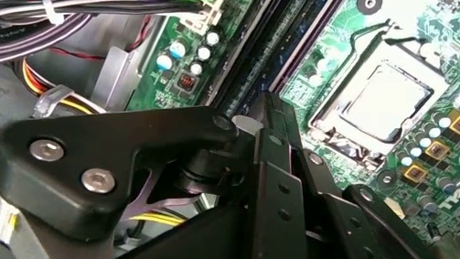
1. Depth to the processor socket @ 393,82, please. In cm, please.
18.7 cm
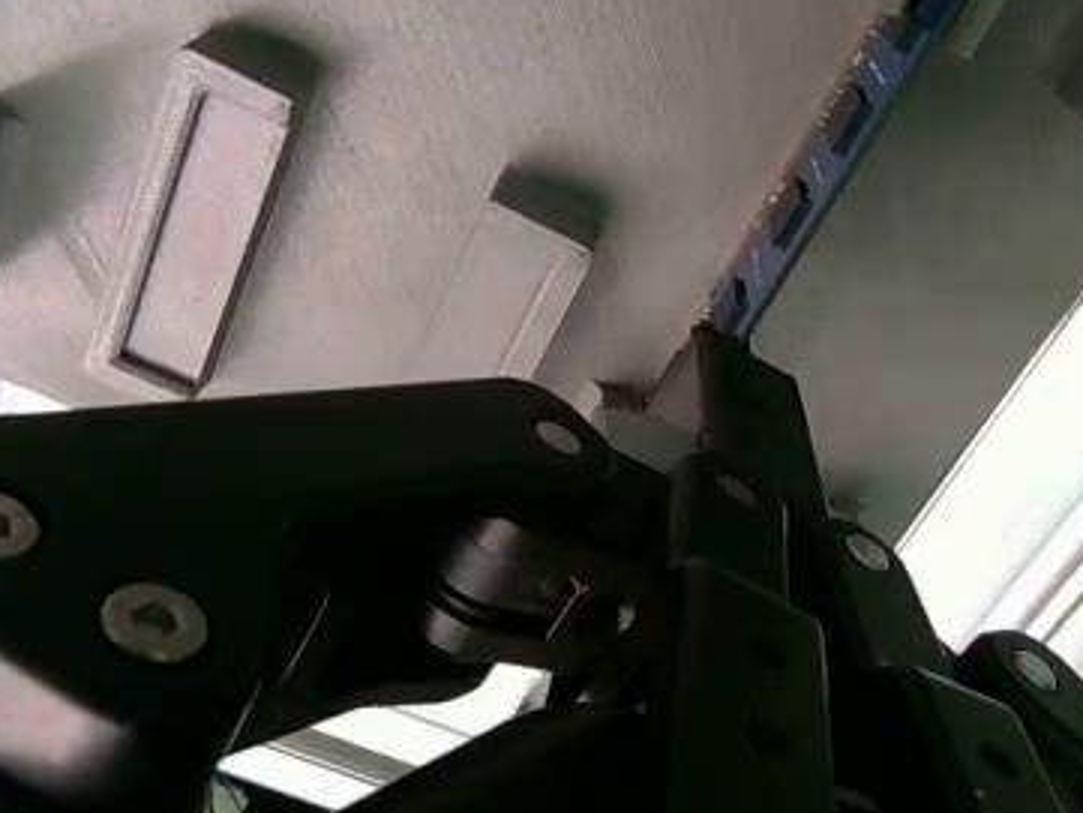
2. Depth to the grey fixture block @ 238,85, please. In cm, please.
16.6 cm
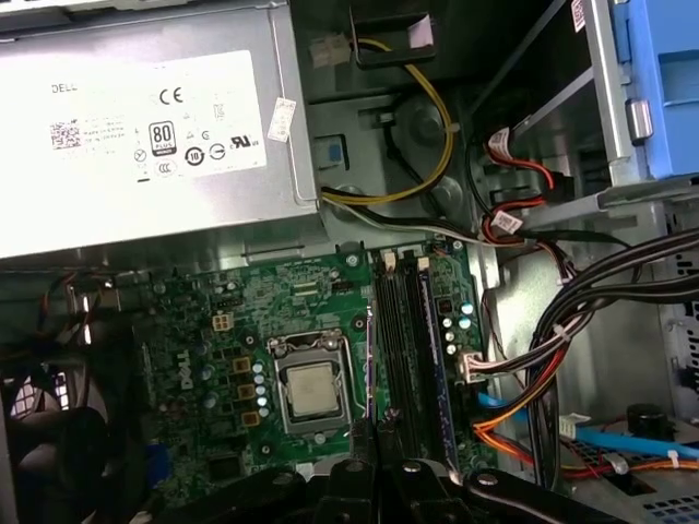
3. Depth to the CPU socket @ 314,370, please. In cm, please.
28.7 cm
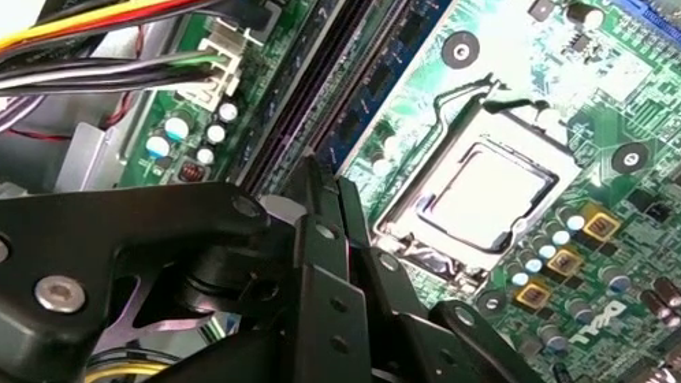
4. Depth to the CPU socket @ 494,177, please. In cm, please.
18.9 cm
